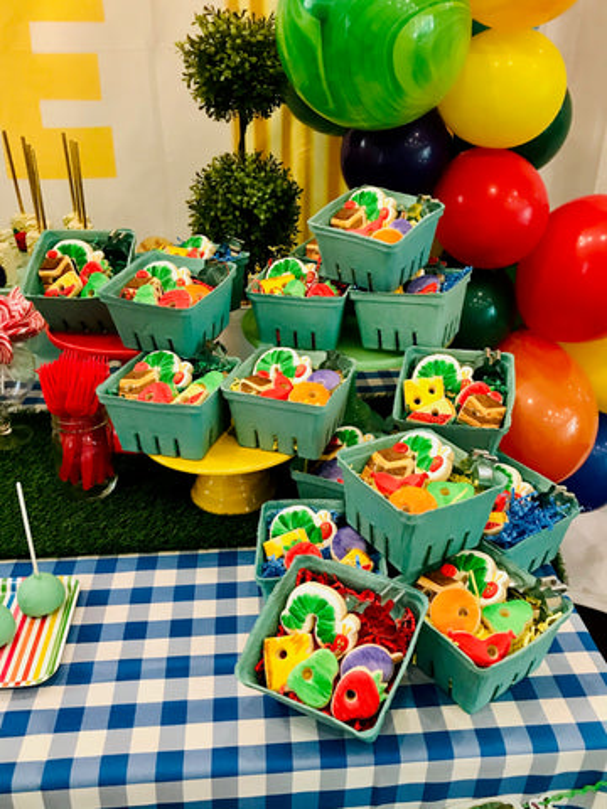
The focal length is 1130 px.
Q1. What's the z-distance of the yellow cake stand @ x=230, y=476 from the camera, in feet?
A1. 3.9 ft

Q2. Guess how far point x=425, y=686 is from the lens. (Unit: feet)
A2. 3.3 ft

Q3. Can you tell how far point x=606, y=622 is from the camera, in feet?
A3. 5.0 ft

Q4. Looking at this photo, what's the depth of point x=499, y=96, in feet?
A4. 4.1 ft

Q5. Please tell me the depth of point x=186, y=651 as seen from the camera. (Unit: feet)
A5. 3.4 ft

Q6. Using depth, how far is the yellow cake stand @ x=230, y=476 from point x=606, y=622, in feet?
A6. 2.0 ft

